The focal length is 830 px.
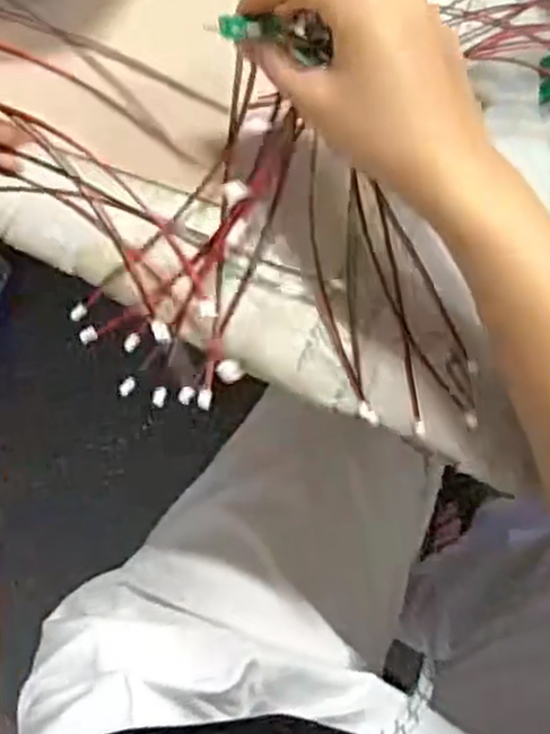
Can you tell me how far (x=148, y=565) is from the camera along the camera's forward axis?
0.599 meters

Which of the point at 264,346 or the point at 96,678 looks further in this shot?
the point at 96,678

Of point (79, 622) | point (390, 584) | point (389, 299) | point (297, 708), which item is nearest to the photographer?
point (389, 299)

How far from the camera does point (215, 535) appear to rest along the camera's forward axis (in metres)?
0.588

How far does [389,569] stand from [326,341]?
299mm

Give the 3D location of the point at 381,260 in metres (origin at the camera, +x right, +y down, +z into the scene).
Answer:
(0.055, -0.055, 0.421)

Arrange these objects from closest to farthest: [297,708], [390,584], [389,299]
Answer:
1. [389,299]
2. [297,708]
3. [390,584]

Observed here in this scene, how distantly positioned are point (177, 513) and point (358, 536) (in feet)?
0.462

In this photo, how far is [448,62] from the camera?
349 millimetres

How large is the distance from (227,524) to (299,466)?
8.1 centimetres

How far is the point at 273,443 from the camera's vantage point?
25.19 inches

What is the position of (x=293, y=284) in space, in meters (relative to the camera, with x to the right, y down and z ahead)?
(0.010, -0.043, 0.426)

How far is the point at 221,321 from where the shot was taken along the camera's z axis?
42.9 centimetres

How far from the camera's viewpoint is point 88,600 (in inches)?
24.02

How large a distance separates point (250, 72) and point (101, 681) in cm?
38.1

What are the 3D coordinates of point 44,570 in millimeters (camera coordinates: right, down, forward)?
(-165, 145, 623)

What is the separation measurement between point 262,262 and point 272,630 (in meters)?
0.260

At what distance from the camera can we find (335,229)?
418 mm

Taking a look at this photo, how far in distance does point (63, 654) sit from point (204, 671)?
0.348ft

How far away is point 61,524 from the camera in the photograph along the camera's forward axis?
2.061 feet

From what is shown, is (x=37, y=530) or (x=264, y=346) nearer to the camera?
(x=264, y=346)

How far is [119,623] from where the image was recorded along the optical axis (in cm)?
57.4
